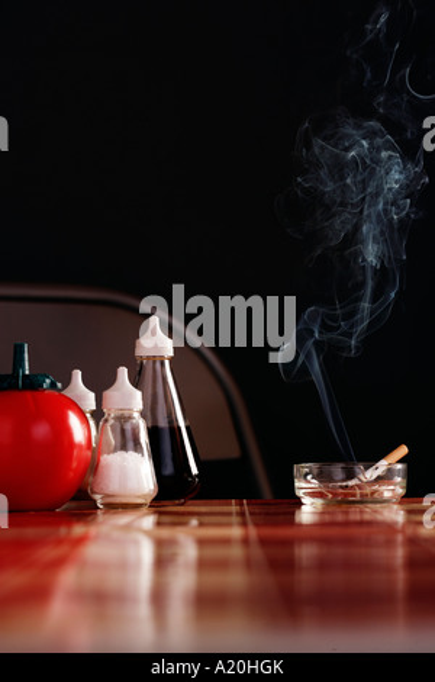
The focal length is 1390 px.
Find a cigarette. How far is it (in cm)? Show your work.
Location: (380, 465)
Opposite edges: (345, 483), (406, 447)
Size in pixels = sqrt((406 - 345)^2 + (483 - 447)^2) = 71 px
Actual size: about 6.6 cm
Distance from the camera = focal length * actual size / size in pixels = 1390 * 6.6 / 71 = 129.2 cm
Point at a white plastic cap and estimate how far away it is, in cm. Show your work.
Location: (154, 340)
Opposite edges: (148, 318), (158, 356)
Size in pixels = sqrt((158 - 148)^2 + (356 - 318)^2) = 39 px
Actual size: about 3.8 cm
Distance from the camera = focal length * actual size / size in pixels = 1390 * 3.8 / 39 = 135.4 cm
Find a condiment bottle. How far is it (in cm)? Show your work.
Location: (166, 418)
Opposite edges: (148, 318), (181, 502)
Size in pixels = sqrt((181 - 148)^2 + (502 - 318)^2) = 187 px
Actual size: about 17.9 cm
Distance from the camera = focal length * actual size / size in pixels = 1390 * 17.9 / 187 = 133.1 cm
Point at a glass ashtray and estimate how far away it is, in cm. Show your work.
Location: (350, 482)
Opposite edges: (295, 483), (405, 482)
Size in pixels = sqrt((405 - 295)^2 + (483 - 482)^2) = 110 px
Actual size: about 10.2 cm
Distance from the camera = focal length * actual size / size in pixels = 1390 * 10.2 / 110 = 128.9 cm
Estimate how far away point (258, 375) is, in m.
1.743
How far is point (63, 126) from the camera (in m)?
1.769
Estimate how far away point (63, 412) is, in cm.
124.1
